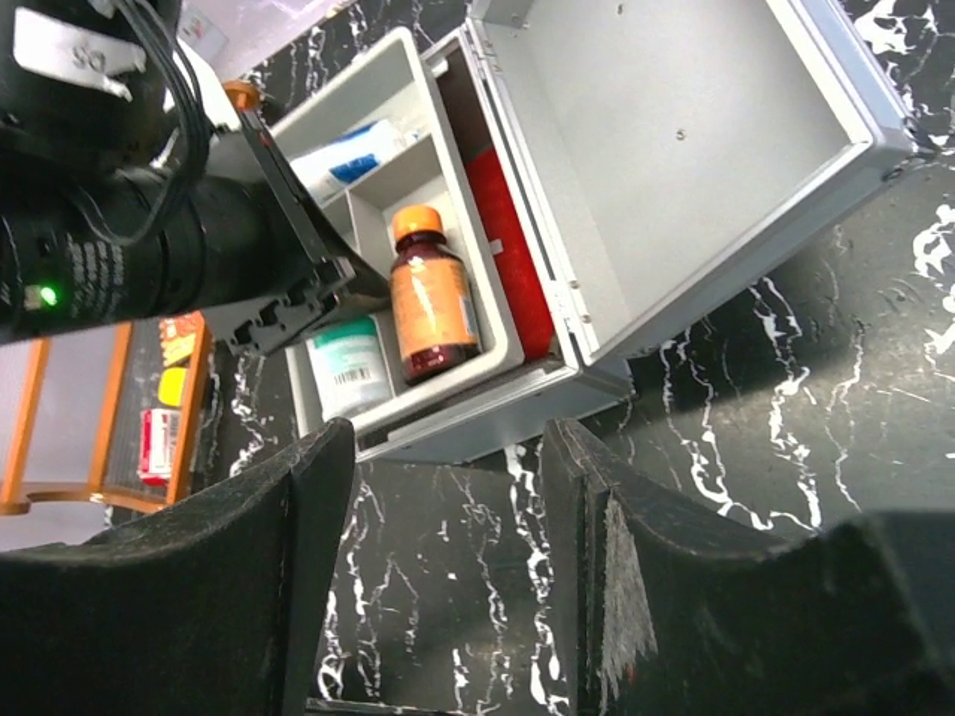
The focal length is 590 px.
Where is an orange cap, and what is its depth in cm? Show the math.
Position in the image: (420, 217)
Edges: (393, 225), (439, 215)
Span in the image = √((439 - 393)² + (225 - 215)²) = 47 px
True span ≈ 2.6 cm
Distance = focal length × true span / span in the image = 590 × 2.6 / 47 = 32.6 cm
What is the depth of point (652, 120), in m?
0.29
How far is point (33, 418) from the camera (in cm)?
53.9
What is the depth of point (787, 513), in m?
0.34
